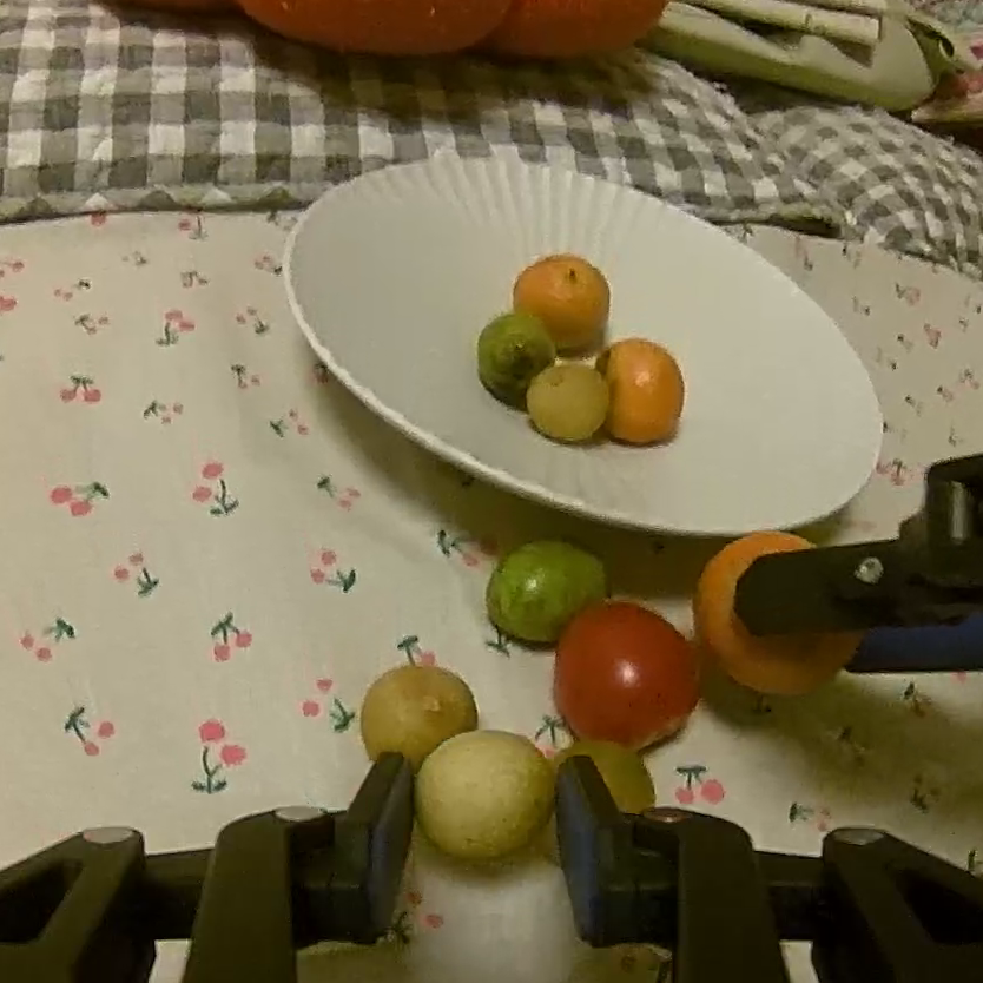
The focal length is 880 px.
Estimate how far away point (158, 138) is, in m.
0.316
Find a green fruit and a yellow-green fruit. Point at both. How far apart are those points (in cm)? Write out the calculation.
Green fruit: pixel (540, 587), depth ≈ 22.5 cm
Yellow-green fruit: pixel (415, 710), depth ≈ 19.0 cm
Offset across the image ≈ 3.9 cm
Depth offset = 22.5 − 19.0 = 3.5 cm
Straight-line distance = √(offset across the image² + depth offset²) = √(3.9² + 3.5²) = 5.2 cm
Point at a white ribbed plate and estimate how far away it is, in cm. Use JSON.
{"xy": [402, 263], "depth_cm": 30.2}
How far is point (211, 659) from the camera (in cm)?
21.1
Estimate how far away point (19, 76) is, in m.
0.293
